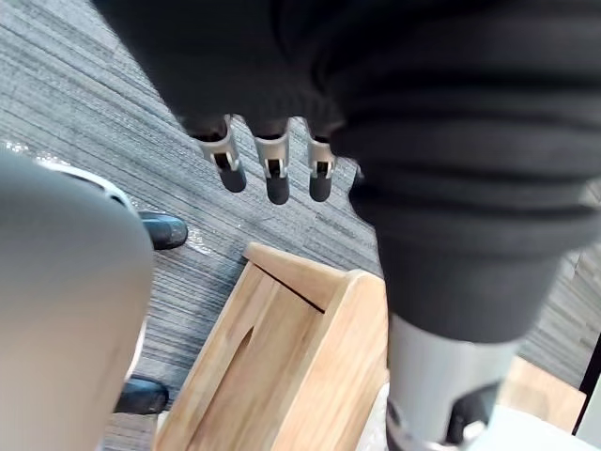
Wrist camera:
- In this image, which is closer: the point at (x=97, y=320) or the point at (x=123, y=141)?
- The point at (x=97, y=320).
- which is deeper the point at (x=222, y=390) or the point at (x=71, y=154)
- The point at (x=71, y=154).
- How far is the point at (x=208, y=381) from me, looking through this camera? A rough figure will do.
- ~417 millimetres.
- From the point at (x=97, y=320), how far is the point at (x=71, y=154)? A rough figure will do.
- ~504 millimetres.
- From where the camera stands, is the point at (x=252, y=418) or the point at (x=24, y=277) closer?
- The point at (x=24, y=277).
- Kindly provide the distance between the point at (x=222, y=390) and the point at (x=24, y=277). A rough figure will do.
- ~336 millimetres.
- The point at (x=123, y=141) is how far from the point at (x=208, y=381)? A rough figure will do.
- ~408 millimetres.
